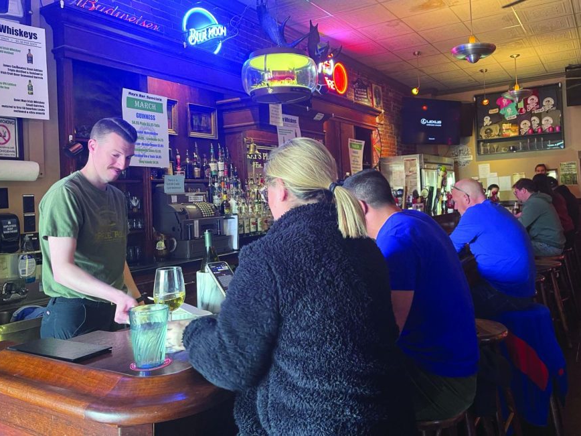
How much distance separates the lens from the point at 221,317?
115cm

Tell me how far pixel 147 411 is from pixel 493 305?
254 cm

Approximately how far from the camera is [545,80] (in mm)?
9365

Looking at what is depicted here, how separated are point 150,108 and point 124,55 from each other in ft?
1.68

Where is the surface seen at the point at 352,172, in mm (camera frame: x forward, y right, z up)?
(7291, 929, 683)

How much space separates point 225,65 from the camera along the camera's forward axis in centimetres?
506

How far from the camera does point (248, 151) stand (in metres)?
5.11

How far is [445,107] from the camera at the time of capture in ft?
31.0

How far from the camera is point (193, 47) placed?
15.0 ft

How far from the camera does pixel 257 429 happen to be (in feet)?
3.88

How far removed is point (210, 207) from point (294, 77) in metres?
1.42

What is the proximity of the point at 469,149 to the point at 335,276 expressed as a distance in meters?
9.81

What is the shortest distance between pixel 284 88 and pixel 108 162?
206 cm

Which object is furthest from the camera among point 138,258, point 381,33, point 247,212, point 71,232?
point 381,33

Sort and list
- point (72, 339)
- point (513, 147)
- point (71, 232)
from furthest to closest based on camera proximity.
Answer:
point (513, 147) > point (71, 232) > point (72, 339)

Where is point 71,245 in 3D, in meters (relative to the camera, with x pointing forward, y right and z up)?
(1.93, -0.86, -0.11)

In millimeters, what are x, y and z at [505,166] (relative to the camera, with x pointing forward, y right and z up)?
(9892, 4389, 1052)

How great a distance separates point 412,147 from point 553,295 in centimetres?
574

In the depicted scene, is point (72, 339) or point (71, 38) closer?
point (72, 339)

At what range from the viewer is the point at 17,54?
3.27 m

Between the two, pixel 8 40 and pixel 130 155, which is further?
pixel 8 40

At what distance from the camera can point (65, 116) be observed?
3.58 meters

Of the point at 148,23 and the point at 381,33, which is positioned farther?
the point at 381,33
